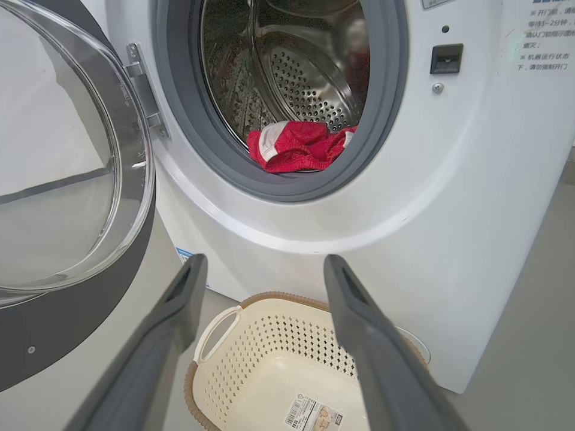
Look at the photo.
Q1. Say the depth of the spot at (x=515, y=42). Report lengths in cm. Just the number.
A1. 20.9

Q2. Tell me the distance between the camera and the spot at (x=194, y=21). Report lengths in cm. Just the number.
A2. 40.0

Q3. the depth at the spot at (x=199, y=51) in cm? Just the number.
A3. 43.3

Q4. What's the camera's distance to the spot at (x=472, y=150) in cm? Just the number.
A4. 26.0

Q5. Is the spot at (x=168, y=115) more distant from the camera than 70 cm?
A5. no

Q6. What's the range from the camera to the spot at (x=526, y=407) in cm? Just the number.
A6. 44.1

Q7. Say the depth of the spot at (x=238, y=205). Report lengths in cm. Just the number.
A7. 48.0

